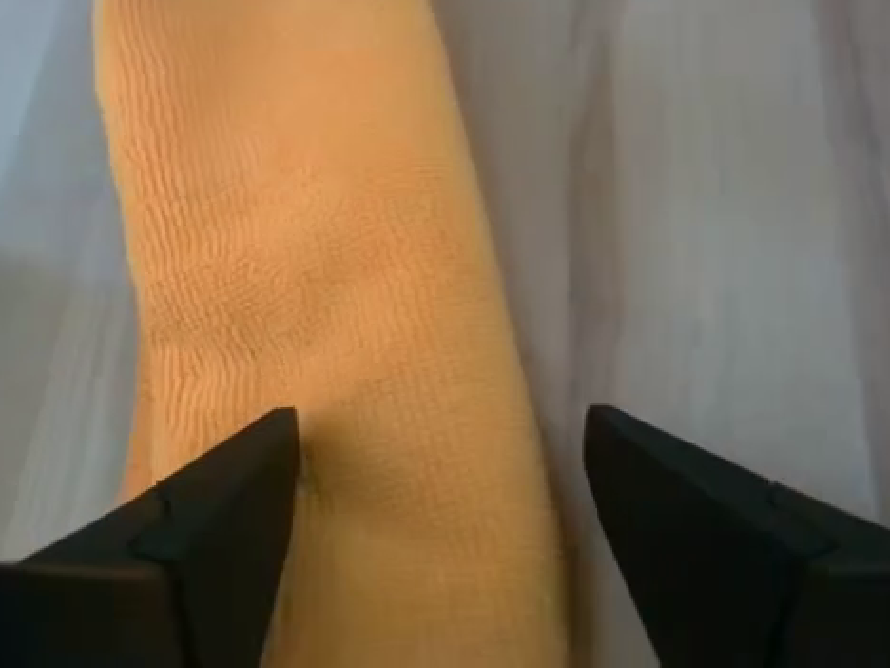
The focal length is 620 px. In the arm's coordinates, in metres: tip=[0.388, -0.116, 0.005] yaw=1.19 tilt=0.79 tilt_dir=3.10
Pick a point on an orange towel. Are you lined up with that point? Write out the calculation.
Orange towel: at (318, 288)
Where the gripper would land if it went straight down: (445, 437)
Offset right in the picture ≈ -0.024 m
Offset up in the picture ≈ 0.031 m
Picture right, in the arm's axes = (cos(yaw), sin(yaw)) = (cos(1.19), sin(1.19)) = (0.372, 0.928)
Picture up, in the arm's axes = (-sin(yaw), cos(yaw)) = (-0.928, 0.372)
Move = offset right * picture right + offset up * picture up = -0.024 * (0.372, 0.928) + 0.031 * (-0.928, 0.372) = (-0.038, -0.011) m
Target = tip + move = (0.388, -0.116) + (-0.038, -0.011) = (0.350, -0.127) m
Length of the move = sqrt((-0.038)^2 + (-0.011)^2) = 0.040 m
Lined up (within 0.02 m)? 0.040 >= 0.02, so no
